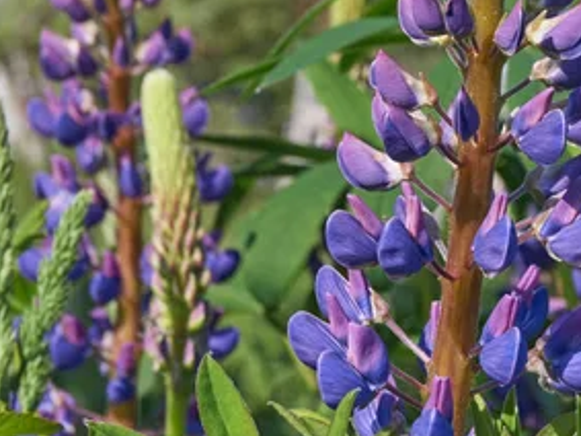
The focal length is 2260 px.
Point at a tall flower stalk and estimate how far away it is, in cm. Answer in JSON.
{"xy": [487, 118], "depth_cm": 53.5}
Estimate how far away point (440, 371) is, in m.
0.53
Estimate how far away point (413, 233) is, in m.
0.54
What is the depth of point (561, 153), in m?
0.54
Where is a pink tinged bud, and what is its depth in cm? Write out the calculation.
Pixel: (495, 239)
Edge pixels: (491, 274), (501, 194)
Size in pixels = √((501 − 491)² + (274 − 194)²) = 81 px
Physical size ≈ 1.9 cm
Depth = focal length × physical size / size in pixels = 2260 × 1.9 / 81 = 53.0 cm
